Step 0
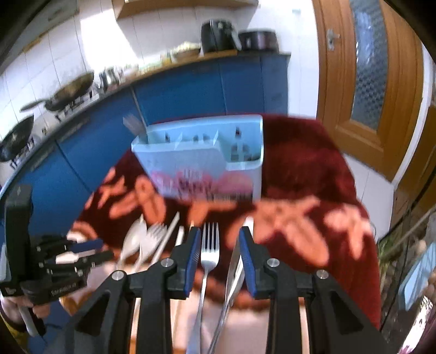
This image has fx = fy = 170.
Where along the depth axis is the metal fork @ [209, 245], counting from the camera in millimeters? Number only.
209
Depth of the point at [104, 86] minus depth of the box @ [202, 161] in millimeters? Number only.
487
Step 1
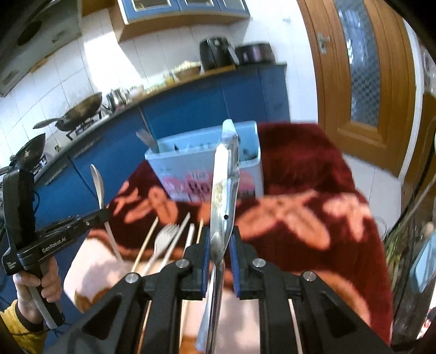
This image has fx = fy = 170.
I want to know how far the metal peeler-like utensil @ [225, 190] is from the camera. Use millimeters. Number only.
123
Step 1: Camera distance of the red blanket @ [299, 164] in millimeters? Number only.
307
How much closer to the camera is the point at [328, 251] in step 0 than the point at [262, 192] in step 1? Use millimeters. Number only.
114
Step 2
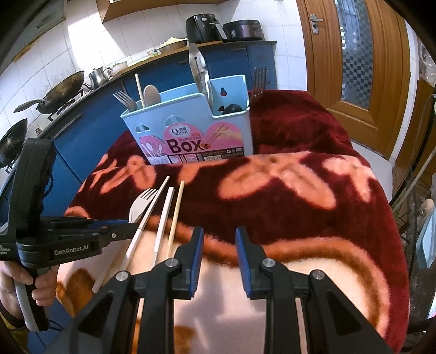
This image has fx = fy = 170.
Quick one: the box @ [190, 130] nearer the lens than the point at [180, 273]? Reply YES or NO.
NO.
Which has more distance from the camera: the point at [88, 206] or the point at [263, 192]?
point at [88, 206]
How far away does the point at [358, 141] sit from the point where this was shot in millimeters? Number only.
1001
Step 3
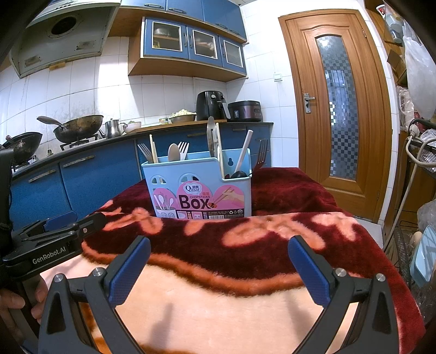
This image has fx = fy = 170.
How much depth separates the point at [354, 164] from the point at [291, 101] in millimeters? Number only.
213
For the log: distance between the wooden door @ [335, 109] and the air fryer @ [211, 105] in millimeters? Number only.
1029
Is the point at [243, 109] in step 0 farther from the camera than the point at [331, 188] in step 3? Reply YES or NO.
NO.
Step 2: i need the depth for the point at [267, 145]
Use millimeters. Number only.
270
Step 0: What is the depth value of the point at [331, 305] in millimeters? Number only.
45
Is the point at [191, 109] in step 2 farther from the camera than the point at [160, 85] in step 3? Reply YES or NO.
NO.
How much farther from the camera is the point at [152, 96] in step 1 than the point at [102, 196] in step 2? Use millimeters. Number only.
369
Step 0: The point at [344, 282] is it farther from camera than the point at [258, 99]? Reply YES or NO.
NO.
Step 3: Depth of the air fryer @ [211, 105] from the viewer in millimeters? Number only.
1192
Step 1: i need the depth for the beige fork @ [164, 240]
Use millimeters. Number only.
246
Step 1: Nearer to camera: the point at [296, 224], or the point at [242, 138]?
point at [296, 224]
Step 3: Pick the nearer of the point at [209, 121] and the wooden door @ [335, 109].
point at [209, 121]
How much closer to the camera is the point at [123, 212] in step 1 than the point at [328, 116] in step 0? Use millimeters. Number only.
744
